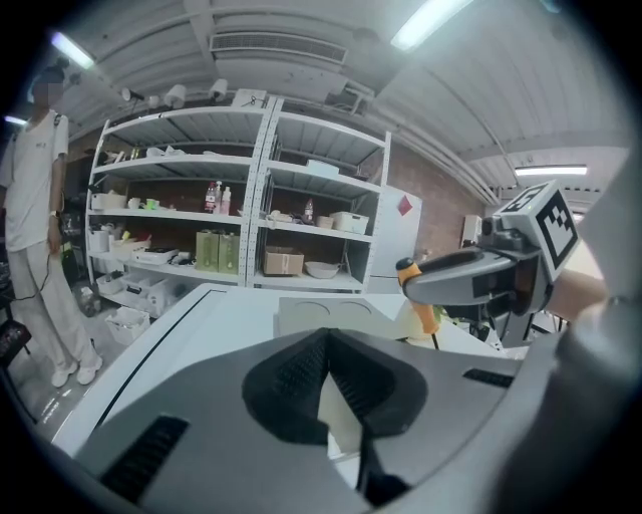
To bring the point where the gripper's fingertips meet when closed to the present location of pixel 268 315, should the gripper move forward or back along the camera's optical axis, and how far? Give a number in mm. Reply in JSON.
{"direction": "forward", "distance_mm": 243}

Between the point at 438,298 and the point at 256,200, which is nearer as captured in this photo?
the point at 438,298

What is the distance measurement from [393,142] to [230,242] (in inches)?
96.88

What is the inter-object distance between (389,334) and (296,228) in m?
0.93

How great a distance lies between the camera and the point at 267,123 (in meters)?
0.85

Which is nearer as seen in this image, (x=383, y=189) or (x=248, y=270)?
(x=248, y=270)

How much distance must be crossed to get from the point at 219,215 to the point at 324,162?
4.277 ft

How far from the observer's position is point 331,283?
123.3cm

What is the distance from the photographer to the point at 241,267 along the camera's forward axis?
3.306 feet

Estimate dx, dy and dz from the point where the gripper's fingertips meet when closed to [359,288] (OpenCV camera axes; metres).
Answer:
(0.315, 0.229, 1.195)

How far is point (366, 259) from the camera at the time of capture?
1283mm

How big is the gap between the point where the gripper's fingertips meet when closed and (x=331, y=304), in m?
0.26

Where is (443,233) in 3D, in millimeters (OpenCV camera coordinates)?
(2190, -426, 2309)

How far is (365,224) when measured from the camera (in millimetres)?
1185

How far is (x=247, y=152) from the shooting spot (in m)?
1.36

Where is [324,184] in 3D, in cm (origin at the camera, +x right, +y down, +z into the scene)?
(1.2, -63.3, 124.2)

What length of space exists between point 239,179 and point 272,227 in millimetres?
841

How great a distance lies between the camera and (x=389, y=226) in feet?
4.28

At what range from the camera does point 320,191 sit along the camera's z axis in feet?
5.04

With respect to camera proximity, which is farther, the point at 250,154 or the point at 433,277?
the point at 250,154

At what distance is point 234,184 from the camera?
139.3 centimetres

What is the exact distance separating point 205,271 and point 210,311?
0.90 meters

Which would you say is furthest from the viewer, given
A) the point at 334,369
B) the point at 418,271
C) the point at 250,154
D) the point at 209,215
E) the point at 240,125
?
the point at 250,154

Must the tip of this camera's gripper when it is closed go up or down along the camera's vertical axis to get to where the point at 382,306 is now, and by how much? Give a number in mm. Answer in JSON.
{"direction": "down", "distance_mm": 126}

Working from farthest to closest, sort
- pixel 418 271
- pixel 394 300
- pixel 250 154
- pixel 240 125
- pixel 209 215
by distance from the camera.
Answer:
pixel 250 154, pixel 240 125, pixel 209 215, pixel 394 300, pixel 418 271

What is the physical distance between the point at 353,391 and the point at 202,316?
1.199 feet

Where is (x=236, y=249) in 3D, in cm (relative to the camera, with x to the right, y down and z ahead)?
(-63.8, -5.4, 102.3)
